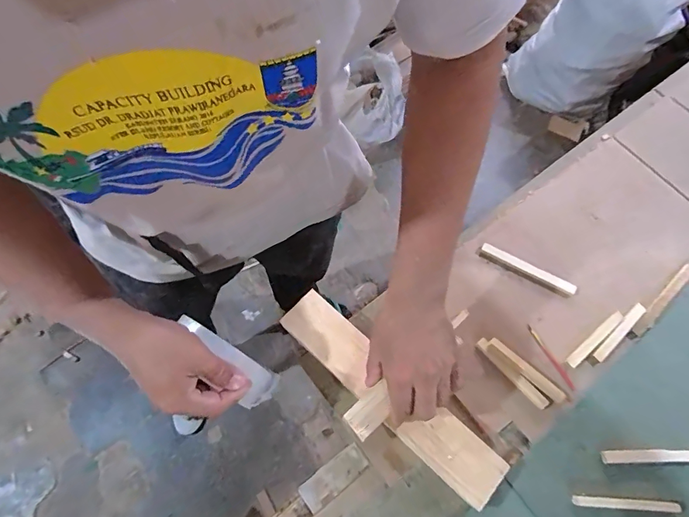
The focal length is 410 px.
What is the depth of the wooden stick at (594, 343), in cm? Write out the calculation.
Edge pixels: (621, 313), (569, 365)
Real size ≈ 9.6 cm
Size in the image = sqrt((621 - 569)^2 + (365 - 313)^2) = 74 px
Depth = focal length * real size / size in the image = 410 * 9.6 / 74 = 53.2 cm
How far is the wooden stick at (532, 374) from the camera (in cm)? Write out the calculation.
Edge pixels: (490, 339), (565, 401)
Real size ≈ 12.3 cm
Size in the image = sqrt((565 - 490)^2 + (401 - 339)^2) = 97 px
Depth = focal length * real size / size in the image = 410 * 12.3 / 97 = 52.0 cm
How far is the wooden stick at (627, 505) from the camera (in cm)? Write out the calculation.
Edge pixels: (571, 500), (682, 507)
Real size ≈ 12.5 cm
Size in the image = sqrt((682 - 571)^2 + (507 - 500)^2) = 111 px
Depth = focal length * real size / size in the image = 410 * 12.5 / 111 = 46.2 cm
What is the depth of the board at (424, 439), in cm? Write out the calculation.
Edge pixels: (295, 304), (495, 490)
Real size ≈ 33.1 cm
Size in the image = sqrt((495 - 295)^2 + (490 - 304)^2) = 273 px
Depth = focal length * real size / size in the image = 410 * 33.1 / 273 = 49.7 cm
